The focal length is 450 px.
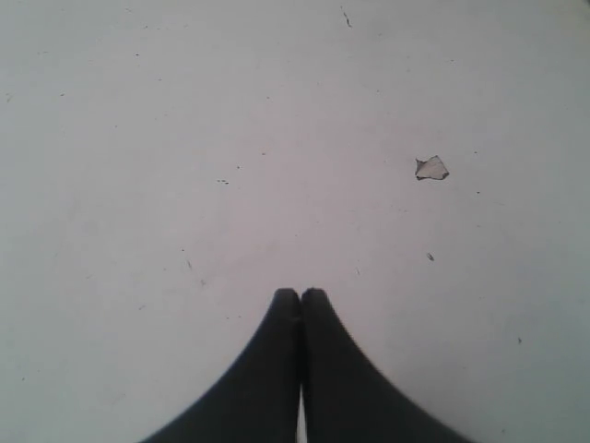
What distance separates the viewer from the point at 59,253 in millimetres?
293

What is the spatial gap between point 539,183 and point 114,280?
26.3 cm

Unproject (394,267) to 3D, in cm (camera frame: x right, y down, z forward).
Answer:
(5.6, 3.7, 25.3)

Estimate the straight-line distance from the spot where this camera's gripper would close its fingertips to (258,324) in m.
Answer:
0.129

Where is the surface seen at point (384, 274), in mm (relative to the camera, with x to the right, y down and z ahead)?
(50, 41, 251)

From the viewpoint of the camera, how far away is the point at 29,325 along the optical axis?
0.858 feet

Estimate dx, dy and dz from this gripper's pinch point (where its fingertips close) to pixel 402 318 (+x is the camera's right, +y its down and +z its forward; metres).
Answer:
(0.054, 0.028, 0.114)

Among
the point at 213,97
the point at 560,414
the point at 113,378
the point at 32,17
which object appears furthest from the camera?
the point at 32,17

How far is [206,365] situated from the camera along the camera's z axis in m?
0.232

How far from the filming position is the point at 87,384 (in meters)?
0.235

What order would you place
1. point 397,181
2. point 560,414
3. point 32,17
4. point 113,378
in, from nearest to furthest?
point 560,414 → point 113,378 → point 397,181 → point 32,17

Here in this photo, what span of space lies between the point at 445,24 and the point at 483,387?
31.9cm

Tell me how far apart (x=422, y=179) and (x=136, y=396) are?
20.6 centimetres

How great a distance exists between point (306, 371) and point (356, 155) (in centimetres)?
23.9

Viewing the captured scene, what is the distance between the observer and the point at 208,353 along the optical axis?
0.236 metres

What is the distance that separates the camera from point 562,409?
0.198 meters

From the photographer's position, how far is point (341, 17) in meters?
0.441

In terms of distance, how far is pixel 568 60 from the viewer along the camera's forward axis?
0.346 meters

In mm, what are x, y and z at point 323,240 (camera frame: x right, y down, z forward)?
(18, 24, 271)

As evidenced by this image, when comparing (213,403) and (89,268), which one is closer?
(213,403)

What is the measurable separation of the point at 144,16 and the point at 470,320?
0.454m

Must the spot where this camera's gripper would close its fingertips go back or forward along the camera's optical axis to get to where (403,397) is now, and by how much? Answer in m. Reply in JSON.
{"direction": "back", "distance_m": 0.048}

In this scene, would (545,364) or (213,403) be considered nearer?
(213,403)

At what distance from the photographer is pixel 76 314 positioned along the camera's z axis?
262mm

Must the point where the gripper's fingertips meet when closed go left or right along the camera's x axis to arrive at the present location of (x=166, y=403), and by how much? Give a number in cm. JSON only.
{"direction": "left", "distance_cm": 6.4}

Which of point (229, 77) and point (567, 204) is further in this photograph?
point (229, 77)

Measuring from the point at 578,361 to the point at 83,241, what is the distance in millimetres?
284
